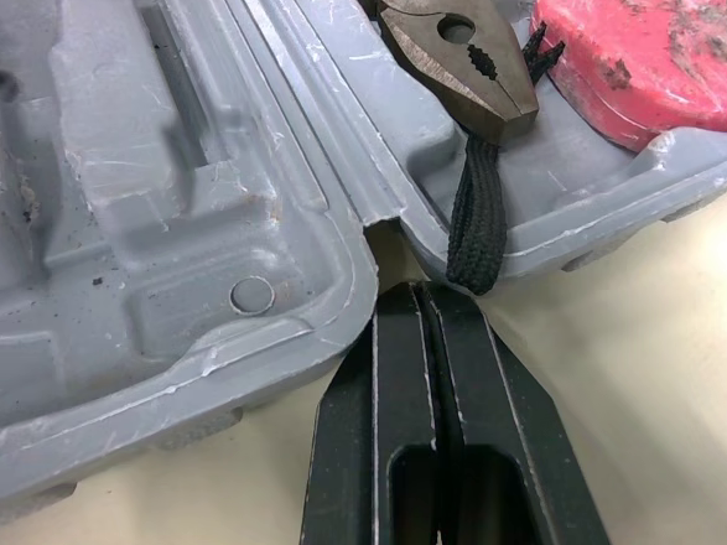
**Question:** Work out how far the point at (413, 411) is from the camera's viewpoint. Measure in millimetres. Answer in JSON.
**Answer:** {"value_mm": 61}

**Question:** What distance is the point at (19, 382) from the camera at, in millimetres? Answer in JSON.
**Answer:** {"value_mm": 83}

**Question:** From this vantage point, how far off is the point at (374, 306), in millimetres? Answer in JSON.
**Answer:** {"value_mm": 83}

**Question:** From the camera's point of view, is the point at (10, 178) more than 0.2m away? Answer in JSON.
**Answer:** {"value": false}

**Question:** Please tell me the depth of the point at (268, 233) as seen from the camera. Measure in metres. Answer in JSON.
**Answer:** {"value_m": 0.098}

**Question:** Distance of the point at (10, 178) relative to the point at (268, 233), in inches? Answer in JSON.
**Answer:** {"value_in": 1.9}

